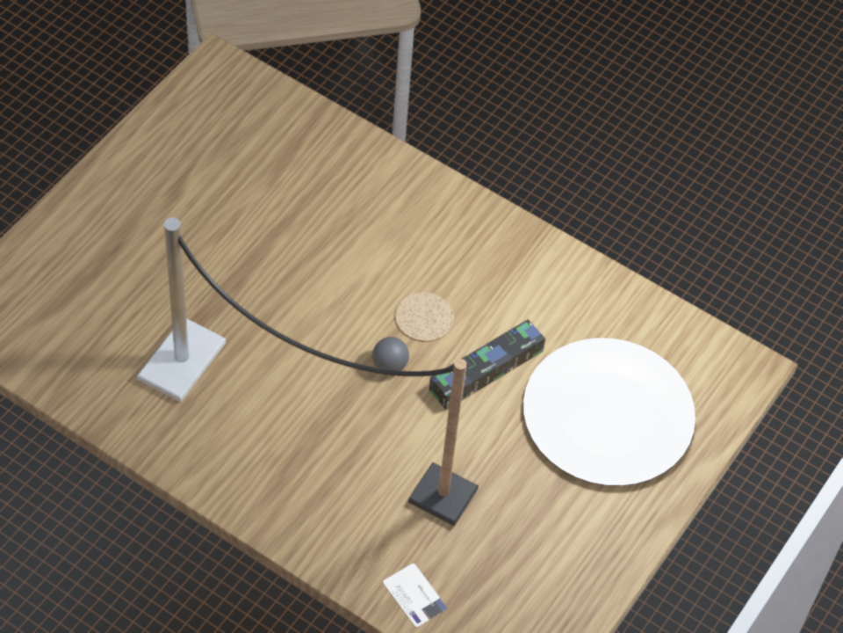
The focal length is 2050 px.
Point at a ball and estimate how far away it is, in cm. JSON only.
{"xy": [391, 353], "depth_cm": 309.9}
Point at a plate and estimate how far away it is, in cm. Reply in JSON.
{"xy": [608, 411], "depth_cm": 312.0}
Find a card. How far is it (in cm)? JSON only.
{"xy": [414, 595], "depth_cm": 293.0}
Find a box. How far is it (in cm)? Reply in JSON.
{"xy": [492, 361], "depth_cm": 311.9}
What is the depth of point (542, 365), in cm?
314.9
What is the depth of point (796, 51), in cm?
465.1
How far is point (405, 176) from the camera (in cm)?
336.2
